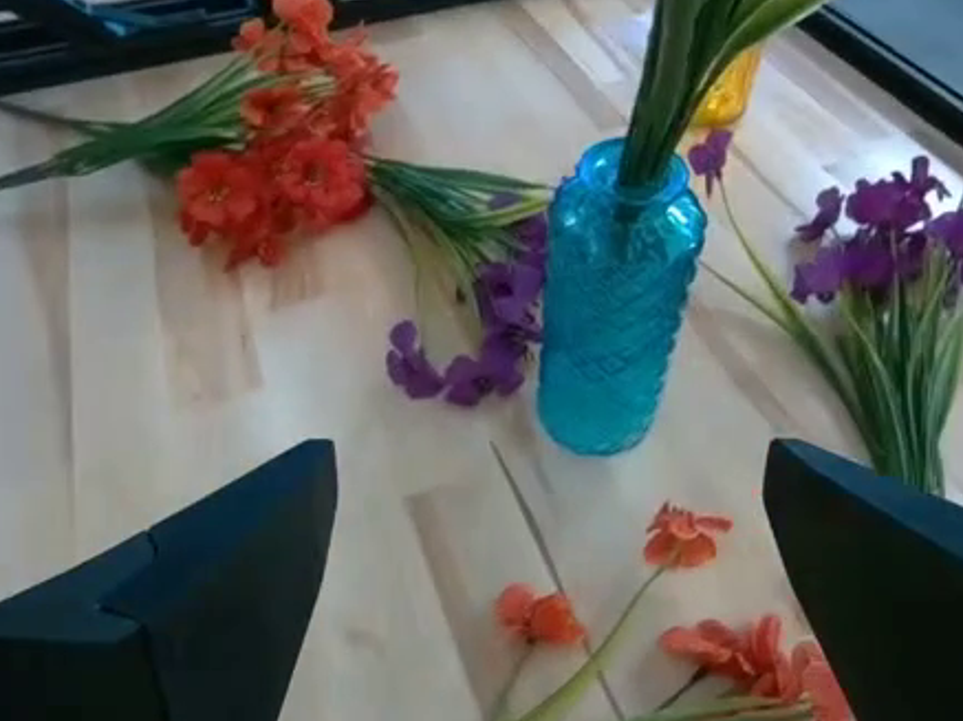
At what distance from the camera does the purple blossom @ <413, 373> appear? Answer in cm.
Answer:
33.6
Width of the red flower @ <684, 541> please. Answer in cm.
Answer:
2.6
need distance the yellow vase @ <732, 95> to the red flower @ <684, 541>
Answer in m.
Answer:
0.316
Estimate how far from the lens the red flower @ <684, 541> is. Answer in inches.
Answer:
10.6
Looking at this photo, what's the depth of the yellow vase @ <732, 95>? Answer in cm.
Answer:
46.2
